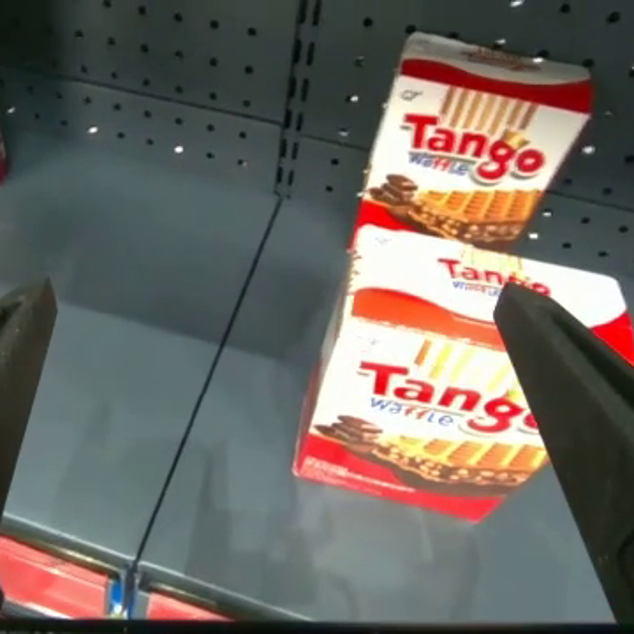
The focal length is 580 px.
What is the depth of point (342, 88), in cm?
37.6
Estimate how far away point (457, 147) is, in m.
0.33
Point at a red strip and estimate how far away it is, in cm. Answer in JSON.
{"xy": [560, 95], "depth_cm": 29.5}
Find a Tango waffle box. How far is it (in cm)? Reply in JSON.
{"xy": [420, 428], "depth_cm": 23.9}
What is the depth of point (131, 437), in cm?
31.8
